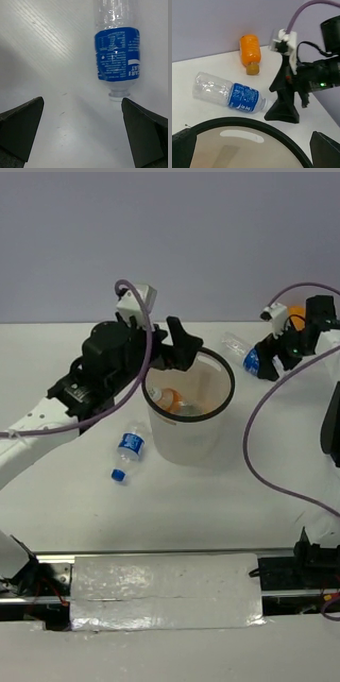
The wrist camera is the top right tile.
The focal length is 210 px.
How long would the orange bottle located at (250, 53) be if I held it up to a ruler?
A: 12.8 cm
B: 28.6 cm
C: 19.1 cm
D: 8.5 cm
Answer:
A
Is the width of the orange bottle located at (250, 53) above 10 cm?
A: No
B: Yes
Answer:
A
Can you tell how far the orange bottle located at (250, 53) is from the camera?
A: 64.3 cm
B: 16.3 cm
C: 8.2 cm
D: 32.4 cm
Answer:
A
